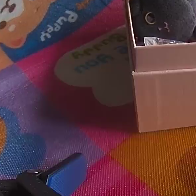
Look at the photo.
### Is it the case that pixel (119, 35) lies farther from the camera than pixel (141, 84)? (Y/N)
Y.

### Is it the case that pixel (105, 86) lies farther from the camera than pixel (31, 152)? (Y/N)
Y.

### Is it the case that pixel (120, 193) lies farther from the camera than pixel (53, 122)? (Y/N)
N.

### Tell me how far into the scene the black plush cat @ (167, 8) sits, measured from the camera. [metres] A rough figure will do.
0.19 metres.

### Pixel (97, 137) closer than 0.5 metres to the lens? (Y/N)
Y.

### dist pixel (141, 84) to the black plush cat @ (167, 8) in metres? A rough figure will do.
0.08 metres.

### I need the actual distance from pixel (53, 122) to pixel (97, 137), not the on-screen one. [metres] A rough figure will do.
0.04 metres.

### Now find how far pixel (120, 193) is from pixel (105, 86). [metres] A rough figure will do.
0.11 metres.

